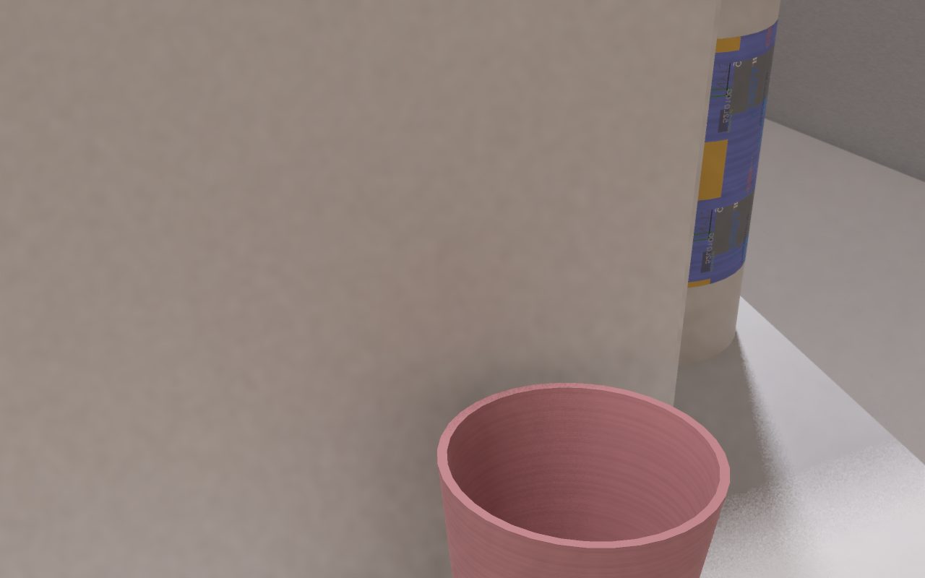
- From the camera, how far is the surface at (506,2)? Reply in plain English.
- Approximately 0.47 m.
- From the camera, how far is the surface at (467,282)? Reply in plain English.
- Approximately 0.51 m.
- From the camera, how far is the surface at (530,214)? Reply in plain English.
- Approximately 0.51 m.
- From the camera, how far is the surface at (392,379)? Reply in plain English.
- Approximately 0.51 m.
